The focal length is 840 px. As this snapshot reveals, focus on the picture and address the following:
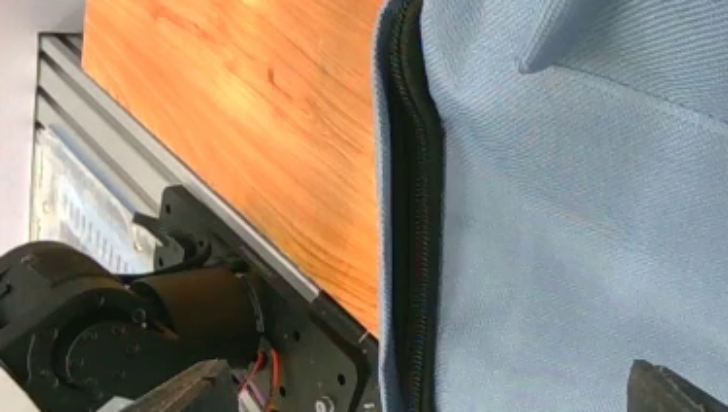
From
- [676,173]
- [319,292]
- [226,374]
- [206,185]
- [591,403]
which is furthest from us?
[206,185]

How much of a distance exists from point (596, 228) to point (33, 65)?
22.33 inches

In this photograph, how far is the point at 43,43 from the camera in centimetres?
66.7

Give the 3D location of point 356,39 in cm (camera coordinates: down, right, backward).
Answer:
(-7.8, -0.3, -40.6)

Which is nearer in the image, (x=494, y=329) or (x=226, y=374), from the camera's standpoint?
(x=226, y=374)

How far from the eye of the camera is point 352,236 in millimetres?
425

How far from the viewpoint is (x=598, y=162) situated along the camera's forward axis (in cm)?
20.1

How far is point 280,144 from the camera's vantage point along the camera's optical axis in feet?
1.510

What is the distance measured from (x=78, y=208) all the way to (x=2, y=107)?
99 millimetres

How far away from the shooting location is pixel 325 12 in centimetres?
42.0

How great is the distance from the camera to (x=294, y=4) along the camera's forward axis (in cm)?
43.6

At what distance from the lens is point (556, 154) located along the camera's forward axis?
0.210 metres

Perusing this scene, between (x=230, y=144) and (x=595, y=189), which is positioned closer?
(x=595, y=189)

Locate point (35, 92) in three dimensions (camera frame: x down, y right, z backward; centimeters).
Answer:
(-8.8, -25.7, -68.8)

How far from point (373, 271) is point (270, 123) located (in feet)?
0.351

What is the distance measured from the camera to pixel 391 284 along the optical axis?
0.250 metres

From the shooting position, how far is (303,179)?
0.451 m

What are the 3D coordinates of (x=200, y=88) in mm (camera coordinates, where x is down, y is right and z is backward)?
(-69, -96, -513)

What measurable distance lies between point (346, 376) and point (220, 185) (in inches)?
5.97

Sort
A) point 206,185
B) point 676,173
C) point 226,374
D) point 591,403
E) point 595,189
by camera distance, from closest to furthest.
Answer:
point 226,374, point 676,173, point 595,189, point 591,403, point 206,185

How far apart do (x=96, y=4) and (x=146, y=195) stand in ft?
0.450

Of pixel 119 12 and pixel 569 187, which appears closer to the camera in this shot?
pixel 569 187

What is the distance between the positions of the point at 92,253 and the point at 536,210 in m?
0.498
